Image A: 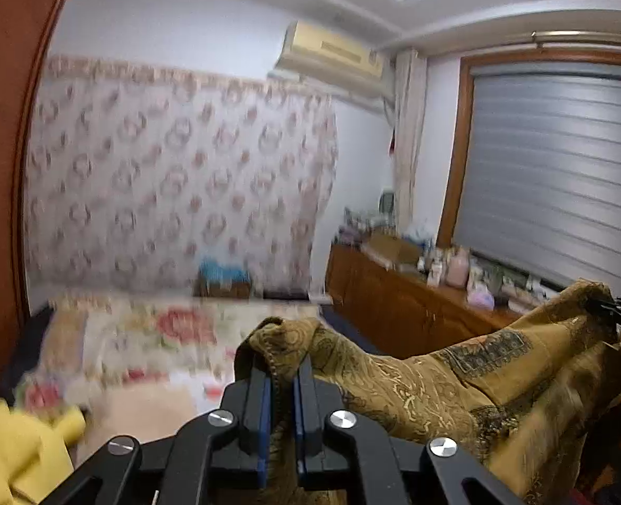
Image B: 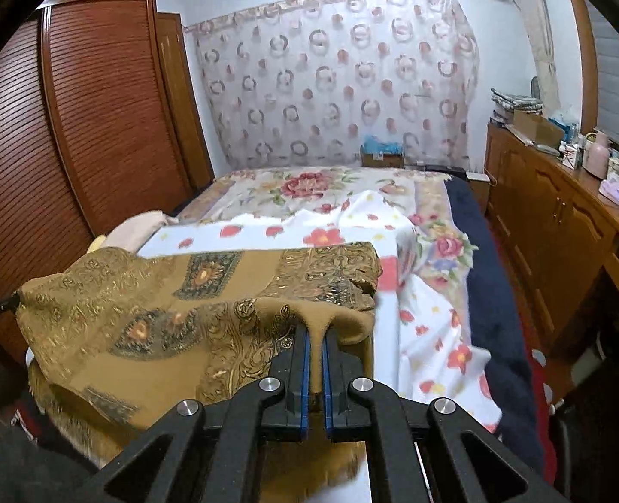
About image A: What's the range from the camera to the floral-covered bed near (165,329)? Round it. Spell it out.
One hundred twenty centimetres
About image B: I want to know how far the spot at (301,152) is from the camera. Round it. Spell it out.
Two hundred eighteen centimetres
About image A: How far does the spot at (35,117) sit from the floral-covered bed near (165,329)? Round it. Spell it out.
One hundred sixty-two centimetres
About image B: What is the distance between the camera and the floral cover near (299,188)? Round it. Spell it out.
One hundred forty centimetres
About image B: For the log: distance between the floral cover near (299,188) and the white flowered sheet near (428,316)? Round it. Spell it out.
One hundred three centimetres
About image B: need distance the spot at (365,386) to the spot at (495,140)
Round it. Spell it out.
Two hundred eleven centimetres
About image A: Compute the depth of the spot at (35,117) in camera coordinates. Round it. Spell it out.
One hundred thirty-four centimetres
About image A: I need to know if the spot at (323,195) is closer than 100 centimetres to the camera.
No
